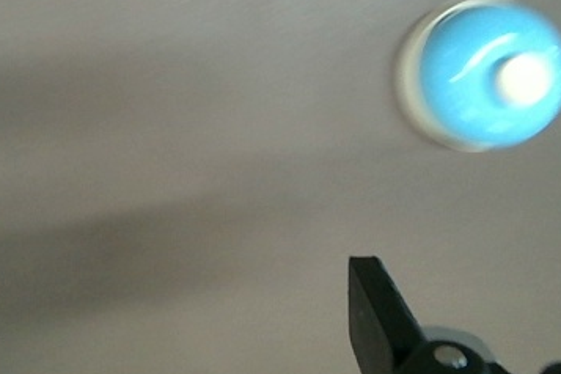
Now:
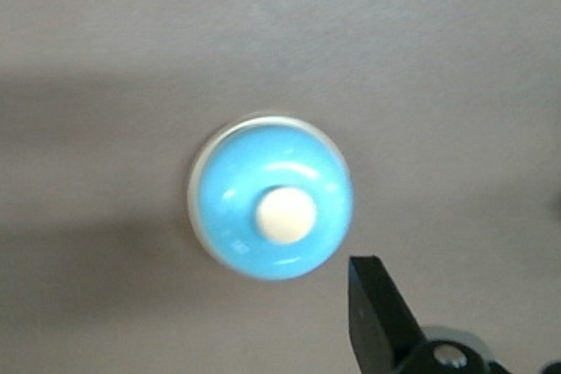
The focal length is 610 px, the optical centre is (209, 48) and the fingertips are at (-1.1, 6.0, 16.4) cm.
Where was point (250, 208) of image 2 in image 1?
[486, 79]
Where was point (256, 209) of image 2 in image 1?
[495, 79]
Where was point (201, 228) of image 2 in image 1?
[428, 108]
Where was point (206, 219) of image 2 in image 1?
[435, 98]
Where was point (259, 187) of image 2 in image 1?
[490, 60]
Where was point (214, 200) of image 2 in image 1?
[443, 80]
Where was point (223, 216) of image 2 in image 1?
[457, 91]
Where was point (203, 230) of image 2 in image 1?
[430, 109]
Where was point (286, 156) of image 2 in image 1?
[509, 29]
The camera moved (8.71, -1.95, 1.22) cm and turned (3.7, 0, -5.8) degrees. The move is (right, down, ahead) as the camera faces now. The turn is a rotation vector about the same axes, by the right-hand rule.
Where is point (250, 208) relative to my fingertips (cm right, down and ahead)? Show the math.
In image 1: (486, 79)
Lens distortion: small
With the camera's turn undone = (486, 79) rotated by (-3.7, 0, 5.8) degrees = (481, 147)
Shift in x = 481 − 250 = 231 px
Pixels from centre = 481 − 209 = 272 px
Depth = (focal length × move right − pixels from centre × move ahead) / shift = (610 × 8.71 − 272 × 1.22) / 231 = (5313.1 − 331.84) / 231 = 4981.26 / 231 = 21.6 cm
Right of the camera = (x − centre x) × depth / focal length = (250 − 209) × 21.6 / 610 = 1.5 cm
Down from the camera = (y − centre y) × depth / focal length = (208 − 48) × 21.6 / 610 = 5.7 cm
From the fingertips = (right, down, depth) − fingertips = (1.5, 5.7, 21.6) − (-1.1, 6.0, 16.4) = (2.6, -0.3, 5.2) cm
Would the fingertips close on that exact spot? no
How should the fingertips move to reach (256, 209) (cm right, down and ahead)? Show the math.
In image 1: (495, 79)
Lens distortion: small
With the camera's turn undone = (495, 79) rotated by (-3.7, 0, 5.8) degrees = (490, 148)
Shift in x = 490 − 256 = 234 px
Pixels from centre = 490 − 209 = 281 px
Depth = (focal length × move right − pixels from centre × move ahead) / shift = (610 × 8.71 − 281 × 1.22) / 234 = (5313.1 − 342.82) / 234 = 4970.28 / 234 = 21.2 cm
Right of the camera = (x − centre x) × depth / focal length = (256 − 209) × 21.2 / 610 = 1.6 cm
Down from the camera = (y − centre y) × depth / focal length = (209 − 48) × 21.2 / 610 = 5.6 cm
From the fingertips = (right, down, depth) − fingertips = (1.6, 5.6, 21.2) − (-1.1, 6.0, 16.4) = (2.7, -0.4, 4.8) cm
Would the fingertips close on that exact spot? no
